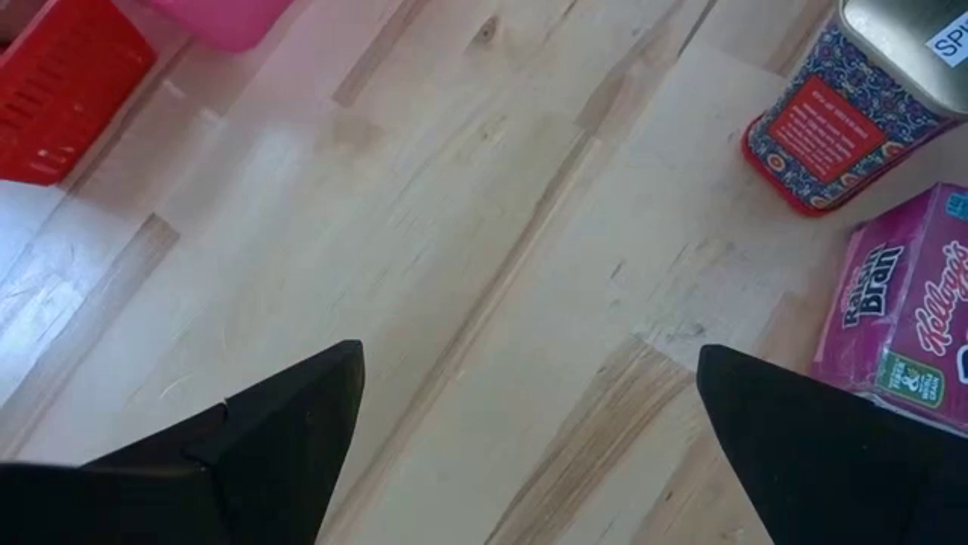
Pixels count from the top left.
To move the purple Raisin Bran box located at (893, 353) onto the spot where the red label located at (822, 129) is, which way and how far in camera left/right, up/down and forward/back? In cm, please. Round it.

1 to the left, 7 up, 1 forward

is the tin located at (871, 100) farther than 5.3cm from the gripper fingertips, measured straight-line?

Yes

